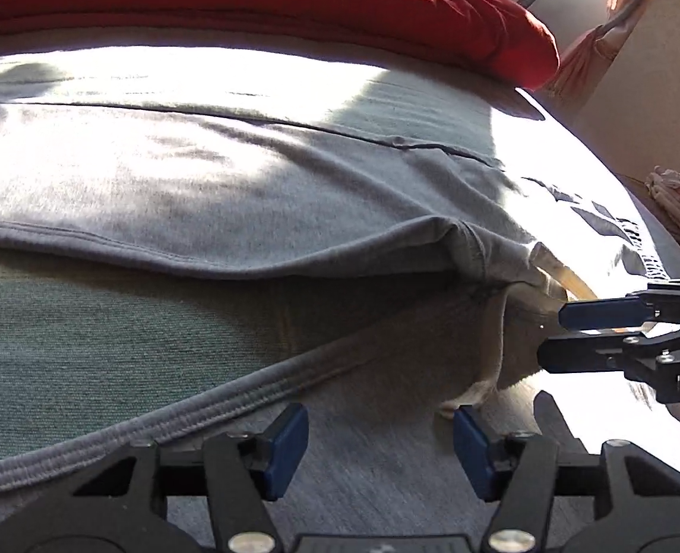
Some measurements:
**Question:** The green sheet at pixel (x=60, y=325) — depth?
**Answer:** 7.0 inches

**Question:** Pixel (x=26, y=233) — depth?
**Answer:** 7.9 inches

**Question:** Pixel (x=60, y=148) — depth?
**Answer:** 10.6 inches

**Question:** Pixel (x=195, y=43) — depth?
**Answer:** 19.5 inches

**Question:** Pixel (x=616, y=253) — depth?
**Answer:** 14.8 inches

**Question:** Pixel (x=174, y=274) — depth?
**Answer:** 8.6 inches

